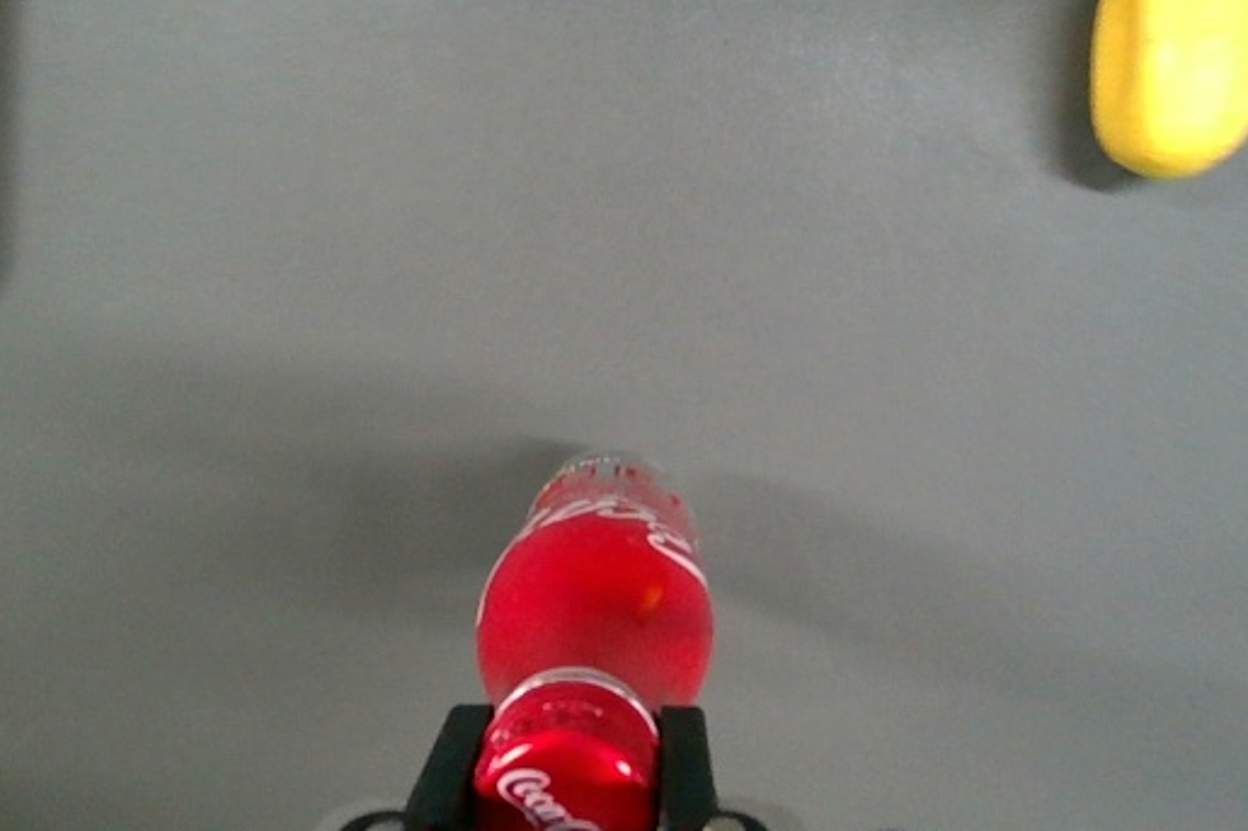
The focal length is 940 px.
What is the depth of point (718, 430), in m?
0.378
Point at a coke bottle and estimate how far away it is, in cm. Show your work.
Pixel: (597, 609)
Edges: (484, 674), (702, 680)
Size in pixels = √((702 − 484)² + (680 − 674)²) = 218 px
Physical size ≈ 4.5 cm
Depth = focal length × physical size / size in pixels = 940 × 4.5 / 218 = 19.4 cm
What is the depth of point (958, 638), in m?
0.395
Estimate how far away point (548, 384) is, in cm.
37.7
